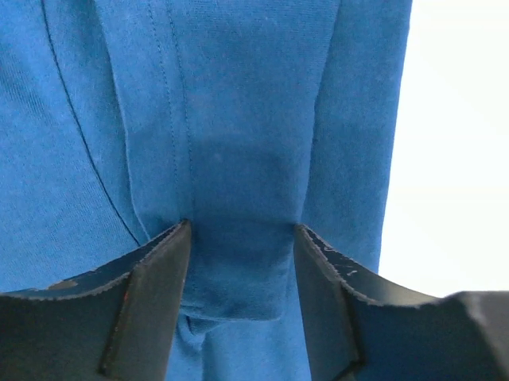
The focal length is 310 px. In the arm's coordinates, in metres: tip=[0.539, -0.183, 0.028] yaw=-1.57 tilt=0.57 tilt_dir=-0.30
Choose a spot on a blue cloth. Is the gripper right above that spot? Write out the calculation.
Blue cloth: pixel (237, 117)
Going straight down, the gripper lands at: (241, 229)
Error right in the image ≈ -0.001 m
Error up in the image ≈ 0.053 m
Image right, in the arm's axes = (cos(yaw), sin(yaw)) = (cos(-1.57), sin(-1.57)) = (0.001, -1.000)
Image up, in the arm's axes = (-sin(yaw), cos(yaw)) = (1.000, 0.001)
Move = error right × image right + error up × image up = -0.001 × (0.001, -1.000) + 0.053 × (1.000, 0.001) = (0.053, 0.001) m
Target = tip + move = (0.539, -0.183) + (0.053, 0.001) = (0.592, -0.182) m
Length of the move = √(0.053² + 0.001²) = 0.053 m
Lined up (within 0.02 m)? 0.053 ≥ 0.02, so no
